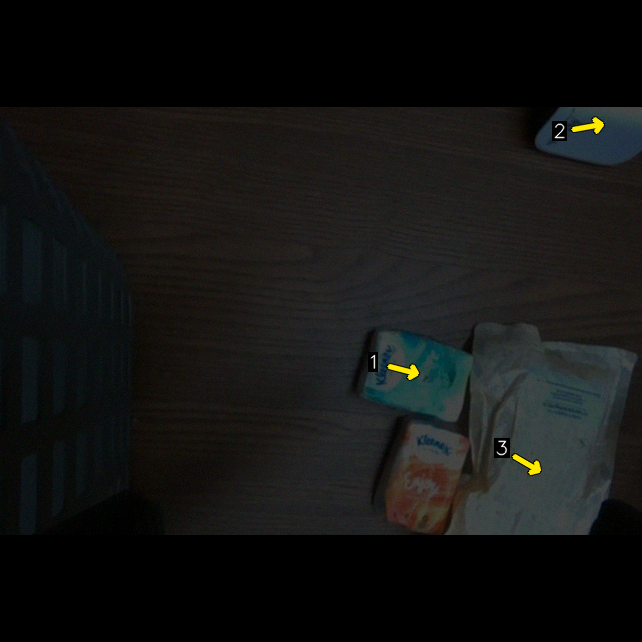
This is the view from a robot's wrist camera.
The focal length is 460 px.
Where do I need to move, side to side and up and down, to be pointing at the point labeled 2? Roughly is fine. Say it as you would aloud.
Seventeen centimetres right, then eight centimetres up.

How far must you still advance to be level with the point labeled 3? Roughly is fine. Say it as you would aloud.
Twenty centimetres.

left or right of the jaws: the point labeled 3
Right.

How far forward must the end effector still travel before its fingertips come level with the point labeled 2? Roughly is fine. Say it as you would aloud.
Thirty-one centimetres.

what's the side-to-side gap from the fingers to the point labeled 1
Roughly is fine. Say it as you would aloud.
Three centimetres right.

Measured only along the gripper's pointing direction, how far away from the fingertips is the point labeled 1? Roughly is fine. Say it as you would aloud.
Twenty-two centimetres.

